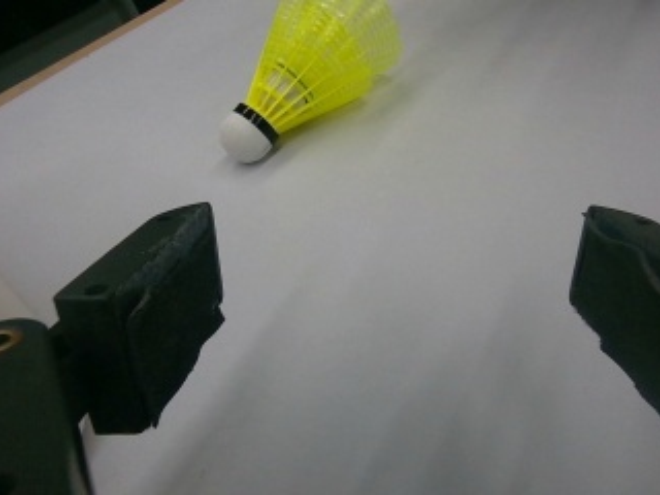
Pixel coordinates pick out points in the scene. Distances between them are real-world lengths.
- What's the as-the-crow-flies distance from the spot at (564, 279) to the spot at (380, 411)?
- about 8.0 centimeters
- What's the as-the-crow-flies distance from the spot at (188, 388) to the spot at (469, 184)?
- about 14.1 centimeters
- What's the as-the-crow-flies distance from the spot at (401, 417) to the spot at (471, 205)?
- about 9.7 centimeters
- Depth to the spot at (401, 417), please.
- about 13.6 centimeters
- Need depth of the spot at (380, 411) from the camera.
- about 13.9 centimeters
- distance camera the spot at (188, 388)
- about 16.1 centimeters
